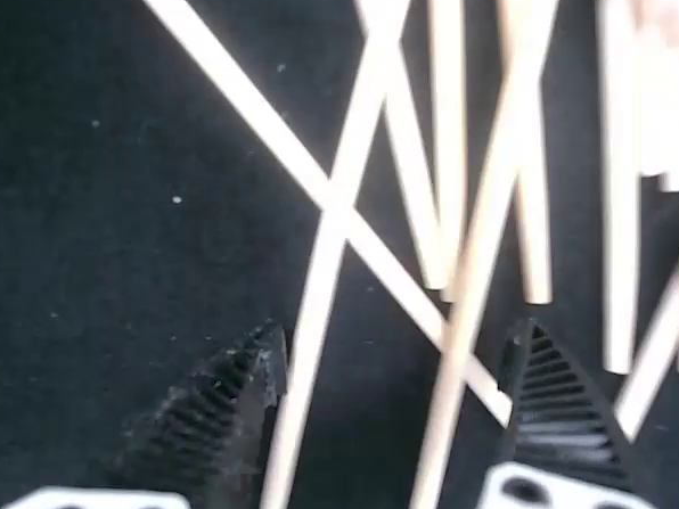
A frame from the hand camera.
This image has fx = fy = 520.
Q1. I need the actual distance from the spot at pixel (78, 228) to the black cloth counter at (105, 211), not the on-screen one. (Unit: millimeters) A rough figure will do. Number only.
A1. 7

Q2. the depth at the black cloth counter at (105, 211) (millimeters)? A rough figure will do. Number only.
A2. 108

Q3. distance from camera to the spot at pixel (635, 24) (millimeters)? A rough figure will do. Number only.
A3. 111

